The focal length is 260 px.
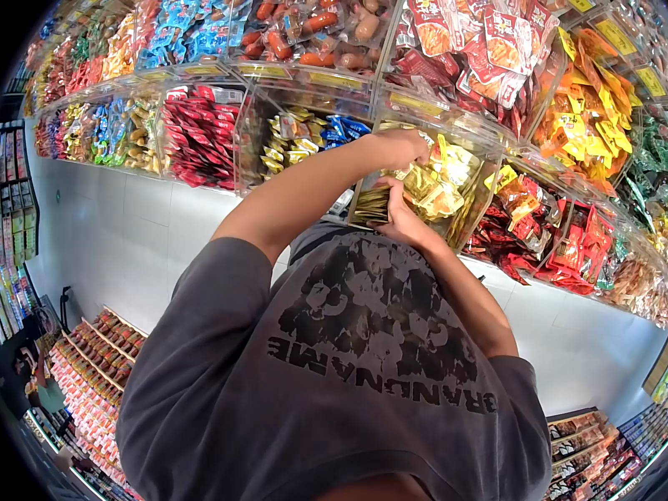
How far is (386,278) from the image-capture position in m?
0.351

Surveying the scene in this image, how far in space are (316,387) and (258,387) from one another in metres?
0.042

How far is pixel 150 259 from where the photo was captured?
4.404ft

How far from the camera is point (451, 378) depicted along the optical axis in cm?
20.2

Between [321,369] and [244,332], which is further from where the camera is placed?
[244,332]

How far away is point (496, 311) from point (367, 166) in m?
0.302

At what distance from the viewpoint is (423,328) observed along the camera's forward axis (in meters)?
0.278

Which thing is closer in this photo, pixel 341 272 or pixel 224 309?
pixel 224 309

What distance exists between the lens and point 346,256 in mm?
359

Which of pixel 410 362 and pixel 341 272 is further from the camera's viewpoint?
pixel 341 272

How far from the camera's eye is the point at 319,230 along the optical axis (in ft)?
1.707

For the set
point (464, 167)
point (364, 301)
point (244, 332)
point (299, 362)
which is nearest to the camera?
point (299, 362)

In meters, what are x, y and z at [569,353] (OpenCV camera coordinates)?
(2.282, 1.034, 1.546)

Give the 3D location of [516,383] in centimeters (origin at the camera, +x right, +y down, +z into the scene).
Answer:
(23.0, 17.4, 23.2)

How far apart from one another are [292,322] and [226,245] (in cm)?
9.5

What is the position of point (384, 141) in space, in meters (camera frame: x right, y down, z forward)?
(0.072, -0.161, 0.349)

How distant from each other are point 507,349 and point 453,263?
175 mm

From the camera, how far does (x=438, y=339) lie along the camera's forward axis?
25.9 centimetres

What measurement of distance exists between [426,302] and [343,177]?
7.93 inches

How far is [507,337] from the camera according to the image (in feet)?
1.042

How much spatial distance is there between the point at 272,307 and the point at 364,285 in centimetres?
13.0

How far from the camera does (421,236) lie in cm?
42.8

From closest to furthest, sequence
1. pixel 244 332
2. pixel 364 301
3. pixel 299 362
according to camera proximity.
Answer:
pixel 299 362, pixel 244 332, pixel 364 301
